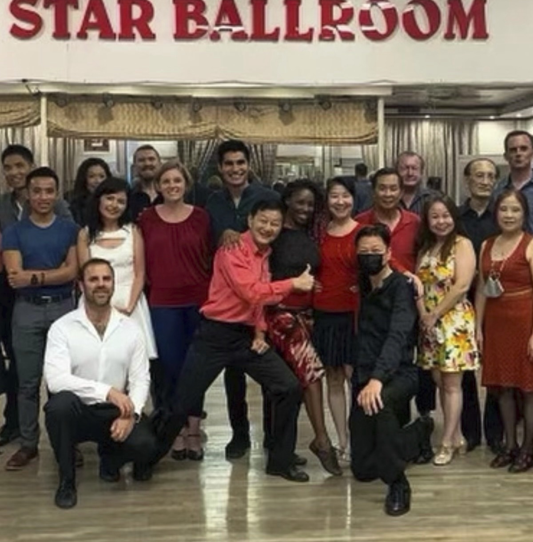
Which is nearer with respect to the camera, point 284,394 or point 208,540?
point 208,540

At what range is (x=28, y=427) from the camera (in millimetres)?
4293

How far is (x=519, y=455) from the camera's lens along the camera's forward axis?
421cm

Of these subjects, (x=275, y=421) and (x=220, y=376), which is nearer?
(x=275, y=421)

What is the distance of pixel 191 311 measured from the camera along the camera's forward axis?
14.0 feet

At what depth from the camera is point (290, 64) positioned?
6290mm

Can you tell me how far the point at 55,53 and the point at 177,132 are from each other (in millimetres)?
1062

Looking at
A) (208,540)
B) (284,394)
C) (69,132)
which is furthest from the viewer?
(69,132)

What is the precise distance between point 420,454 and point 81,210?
2274 millimetres

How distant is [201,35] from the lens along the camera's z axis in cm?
621

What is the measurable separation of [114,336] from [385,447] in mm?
1323

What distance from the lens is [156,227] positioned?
420 cm

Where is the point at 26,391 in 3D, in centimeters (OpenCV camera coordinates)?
(-121, 61, 421)

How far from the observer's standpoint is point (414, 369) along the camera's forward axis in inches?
154

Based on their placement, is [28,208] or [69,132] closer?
[28,208]

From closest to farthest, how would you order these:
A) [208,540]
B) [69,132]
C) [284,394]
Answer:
[208,540] < [284,394] < [69,132]

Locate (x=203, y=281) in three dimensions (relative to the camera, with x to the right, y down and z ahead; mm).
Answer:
(-319, 53, 4261)

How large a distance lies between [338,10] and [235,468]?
11.9 feet

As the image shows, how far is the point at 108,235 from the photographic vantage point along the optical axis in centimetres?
415

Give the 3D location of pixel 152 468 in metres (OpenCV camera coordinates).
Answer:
(-0.57, 0.98, 4.18)

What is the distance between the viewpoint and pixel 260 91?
6.36 meters

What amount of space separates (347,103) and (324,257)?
9.14ft

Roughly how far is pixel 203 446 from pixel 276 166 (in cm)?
468
